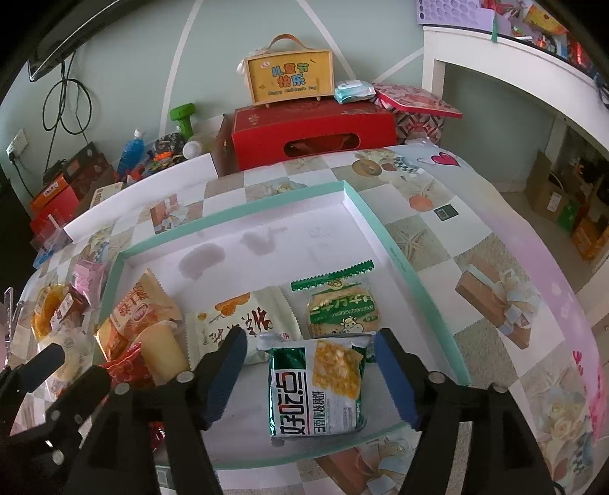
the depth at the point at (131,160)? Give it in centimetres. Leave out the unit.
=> 45.5
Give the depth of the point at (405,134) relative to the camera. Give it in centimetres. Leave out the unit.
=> 47.5
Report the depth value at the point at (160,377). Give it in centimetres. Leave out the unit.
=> 13.5
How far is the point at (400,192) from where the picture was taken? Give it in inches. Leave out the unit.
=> 10.3
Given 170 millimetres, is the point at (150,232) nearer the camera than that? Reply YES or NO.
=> NO
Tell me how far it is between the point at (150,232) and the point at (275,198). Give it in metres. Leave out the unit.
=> 0.189
